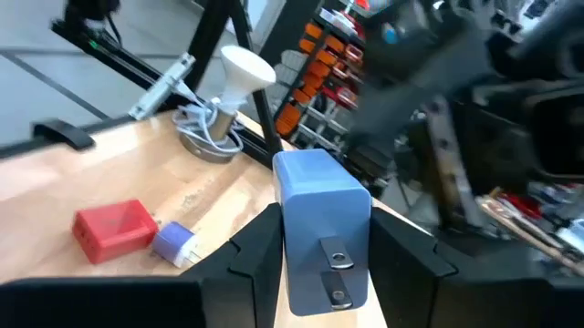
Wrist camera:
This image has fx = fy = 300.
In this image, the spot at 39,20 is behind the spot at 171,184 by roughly 2.05 meters.
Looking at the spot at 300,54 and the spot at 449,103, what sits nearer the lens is the spot at 449,103.
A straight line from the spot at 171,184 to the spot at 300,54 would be 2.36 meters long.
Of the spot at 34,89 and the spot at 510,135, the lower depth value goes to the spot at 510,135.
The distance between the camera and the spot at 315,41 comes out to 2.43 meters.
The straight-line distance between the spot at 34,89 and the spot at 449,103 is 2.23 meters.
